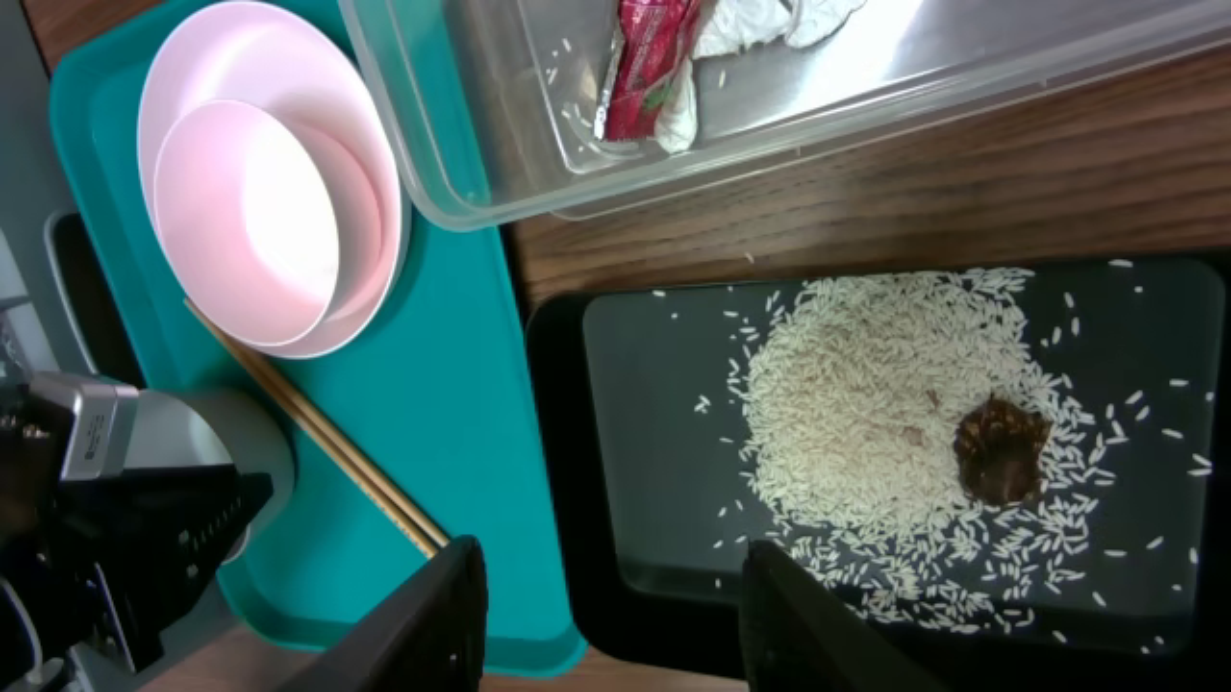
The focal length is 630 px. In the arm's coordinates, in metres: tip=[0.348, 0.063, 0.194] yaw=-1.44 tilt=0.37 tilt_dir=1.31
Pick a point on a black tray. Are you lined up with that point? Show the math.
Black tray: pixel (626, 362)
Where the gripper would land: (765, 303)
Gap right in the image ≈ -0.064 m
Gap up in the image ≈ -0.035 m
Image right, in the arm's axes = (cos(yaw), sin(yaw)) = (cos(-1.44), sin(-1.44)) = (0.130, -0.991)
Image up, in the arm's axes = (-sin(yaw), cos(yaw)) = (0.991, 0.130)
Move = gap right × image right + gap up × image up = -0.064 × (0.130, -0.991) + (-0.035) × (0.991, 0.130) = (-0.043, 0.059) m
New position = tip + move = (0.348, 0.063) + (-0.043, 0.059) = (0.305, 0.122) m
Length of the move = √((-0.043)² + 0.059²) = 0.073 m
Lined up (within 0.02 m)? 0.073 ≥ 0.02, so no
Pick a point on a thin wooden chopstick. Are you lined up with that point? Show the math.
Thin wooden chopstick: pixel (404, 512)
Where the gripper would land: (765, 303)
Gap right in the image ≈ -0.204 m
Gap up in the image ≈ -0.148 m
Image right, in the arm's axes = (cos(yaw), sin(yaw)) = (cos(-1.44), sin(-1.44)) = (0.130, -0.991)
Image up, in the arm's axes = (-sin(yaw), cos(yaw)) = (0.991, 0.130)
Move = gap right × image right + gap up × image up = -0.204 × (0.130, -0.991) + (-0.148) × (0.991, 0.130) = (-0.173, 0.183) m
New position = tip + move = (0.348, 0.063) + (-0.173, 0.183) = (0.175, 0.246) m
Length of the move = √((-0.173)² + 0.183²) = 0.252 m
Lined up (within 0.02 m)? 0.252 ≥ 0.02, so no
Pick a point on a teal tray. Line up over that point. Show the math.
Teal tray: pixel (420, 387)
Where the gripper would land: (765, 303)
Gap right in the image ≈ -0.188 m
Gap up in the image ≈ -0.066 m
Image right, in the arm's axes = (cos(yaw), sin(yaw)) = (cos(-1.44), sin(-1.44)) = (0.130, -0.991)
Image up, in the arm's axes = (-sin(yaw), cos(yaw)) = (0.991, 0.130)
Move = gap right × image right + gap up × image up = -0.188 × (0.130, -0.991) + (-0.066) × (0.991, 0.130) = (-0.090, 0.178) m
New position = tip + move = (0.348, 0.063) + (-0.090, 0.178) = (0.258, 0.241) m
Length of the move = √((-0.090)² + 0.178²) = 0.199 m
Already lined up (within 0.02 m)? 0.199 ≥ 0.02, so no
